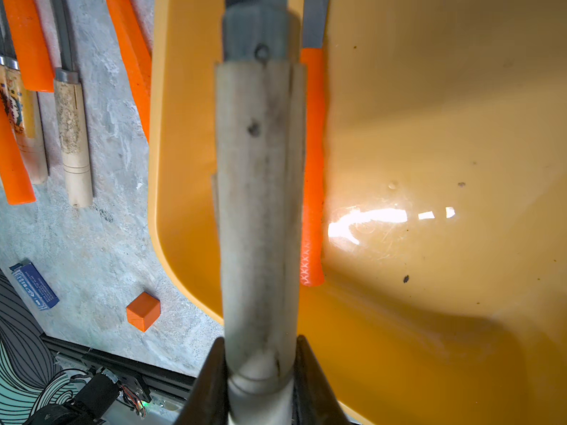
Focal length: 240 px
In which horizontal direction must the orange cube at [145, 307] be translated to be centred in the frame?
right
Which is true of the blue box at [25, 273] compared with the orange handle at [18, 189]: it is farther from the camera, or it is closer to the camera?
farther
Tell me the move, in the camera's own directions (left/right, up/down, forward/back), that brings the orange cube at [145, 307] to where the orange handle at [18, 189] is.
left 10.9 cm / up 13.8 cm / back 5.7 cm
